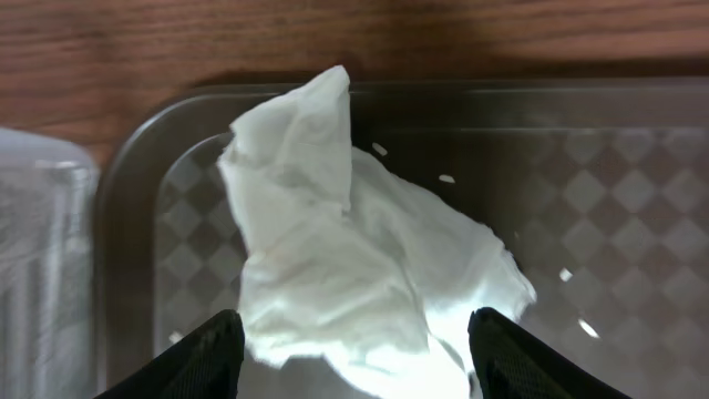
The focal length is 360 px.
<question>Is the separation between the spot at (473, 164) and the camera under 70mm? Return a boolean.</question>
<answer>false</answer>
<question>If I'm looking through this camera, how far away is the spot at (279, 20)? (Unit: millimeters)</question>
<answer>141mm</answer>
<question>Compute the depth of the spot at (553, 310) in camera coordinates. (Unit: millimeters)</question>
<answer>132mm</answer>
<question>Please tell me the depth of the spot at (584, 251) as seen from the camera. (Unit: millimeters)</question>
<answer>131mm</answer>
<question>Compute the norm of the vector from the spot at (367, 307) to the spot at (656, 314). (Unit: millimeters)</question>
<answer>107mm</answer>
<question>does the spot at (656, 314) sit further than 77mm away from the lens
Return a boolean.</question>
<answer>true</answer>
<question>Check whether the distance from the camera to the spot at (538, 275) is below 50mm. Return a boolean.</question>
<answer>false</answer>
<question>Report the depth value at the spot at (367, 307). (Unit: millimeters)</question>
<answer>117mm</answer>
